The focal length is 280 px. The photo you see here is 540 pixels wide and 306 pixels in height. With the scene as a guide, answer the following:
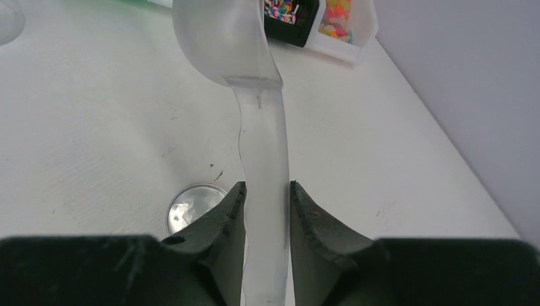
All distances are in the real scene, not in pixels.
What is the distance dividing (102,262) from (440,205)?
58.1 centimetres

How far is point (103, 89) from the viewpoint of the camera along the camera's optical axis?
32.9 cm

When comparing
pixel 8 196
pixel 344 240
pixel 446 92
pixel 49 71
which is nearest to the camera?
pixel 344 240

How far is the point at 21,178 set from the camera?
27.1 cm

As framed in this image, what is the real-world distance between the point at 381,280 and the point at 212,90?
15.10 inches

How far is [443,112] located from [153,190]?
0.57m

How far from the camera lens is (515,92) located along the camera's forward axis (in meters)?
0.46

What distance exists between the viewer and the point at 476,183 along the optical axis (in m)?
0.57

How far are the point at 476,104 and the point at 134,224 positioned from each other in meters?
0.60

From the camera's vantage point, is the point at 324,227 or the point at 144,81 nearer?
the point at 324,227

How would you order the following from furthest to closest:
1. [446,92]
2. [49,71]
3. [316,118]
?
1. [446,92]
2. [316,118]
3. [49,71]

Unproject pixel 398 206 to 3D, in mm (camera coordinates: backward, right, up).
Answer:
(-460, 215, -85)

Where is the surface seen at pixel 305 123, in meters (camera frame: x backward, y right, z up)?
(-0.436, 0.055, 0.050)

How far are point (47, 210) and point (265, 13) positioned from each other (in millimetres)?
393

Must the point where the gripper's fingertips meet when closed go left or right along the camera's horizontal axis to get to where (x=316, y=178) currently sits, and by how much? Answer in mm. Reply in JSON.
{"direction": "right", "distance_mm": 70}

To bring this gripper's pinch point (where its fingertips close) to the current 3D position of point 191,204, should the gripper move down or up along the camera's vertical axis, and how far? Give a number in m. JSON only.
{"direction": "down", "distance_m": 0.040}

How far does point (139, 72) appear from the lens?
1.162 feet

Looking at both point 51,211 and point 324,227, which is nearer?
point 324,227

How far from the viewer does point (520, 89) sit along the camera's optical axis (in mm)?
457

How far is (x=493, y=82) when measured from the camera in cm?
47.9

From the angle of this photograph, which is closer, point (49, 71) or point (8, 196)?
point (8, 196)

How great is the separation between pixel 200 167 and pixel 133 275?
12.68 inches

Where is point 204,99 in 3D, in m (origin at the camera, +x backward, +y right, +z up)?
(-0.380, -0.091, 0.077)

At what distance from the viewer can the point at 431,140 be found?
21.69 inches

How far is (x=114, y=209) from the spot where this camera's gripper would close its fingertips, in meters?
0.23

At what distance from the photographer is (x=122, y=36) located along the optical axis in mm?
360

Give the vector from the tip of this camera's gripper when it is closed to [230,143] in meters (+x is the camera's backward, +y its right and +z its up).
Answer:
(-0.224, -0.053, 0.034)
